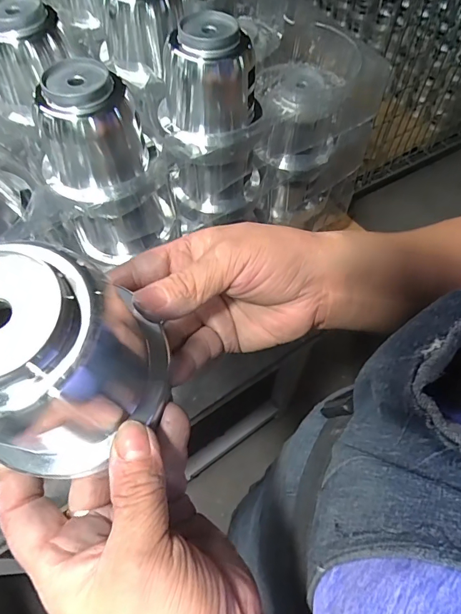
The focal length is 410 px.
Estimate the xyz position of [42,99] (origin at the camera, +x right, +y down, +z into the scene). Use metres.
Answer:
(-0.126, -0.139, 0.277)

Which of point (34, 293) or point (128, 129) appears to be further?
point (128, 129)

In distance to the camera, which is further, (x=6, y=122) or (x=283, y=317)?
(x=6, y=122)

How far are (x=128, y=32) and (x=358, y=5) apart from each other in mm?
2528

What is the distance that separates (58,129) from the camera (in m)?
0.28

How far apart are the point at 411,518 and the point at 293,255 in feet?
0.42

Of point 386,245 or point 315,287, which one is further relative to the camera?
point 386,245

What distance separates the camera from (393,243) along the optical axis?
256 millimetres

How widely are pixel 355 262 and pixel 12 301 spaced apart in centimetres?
17.1

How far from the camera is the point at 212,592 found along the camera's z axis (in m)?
0.15

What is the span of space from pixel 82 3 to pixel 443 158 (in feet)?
6.47

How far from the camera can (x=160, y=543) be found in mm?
149

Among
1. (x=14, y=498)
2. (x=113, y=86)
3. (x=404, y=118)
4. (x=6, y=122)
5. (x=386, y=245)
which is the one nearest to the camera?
(x=14, y=498)

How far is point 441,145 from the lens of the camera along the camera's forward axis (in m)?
1.90

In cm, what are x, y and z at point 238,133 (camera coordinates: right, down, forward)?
(0.7, -14.0, 33.1)

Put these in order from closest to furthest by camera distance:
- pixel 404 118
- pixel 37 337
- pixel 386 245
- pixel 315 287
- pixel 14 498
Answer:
pixel 37 337 → pixel 14 498 → pixel 315 287 → pixel 386 245 → pixel 404 118

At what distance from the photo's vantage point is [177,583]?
0.471ft

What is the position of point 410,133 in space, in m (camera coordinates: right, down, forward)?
(0.758, -0.731, 1.725)

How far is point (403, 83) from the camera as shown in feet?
5.86

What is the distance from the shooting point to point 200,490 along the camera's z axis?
114.0 cm

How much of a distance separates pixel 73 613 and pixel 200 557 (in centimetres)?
4.8

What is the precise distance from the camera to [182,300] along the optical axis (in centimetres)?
19.8

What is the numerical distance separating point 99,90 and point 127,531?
266 mm
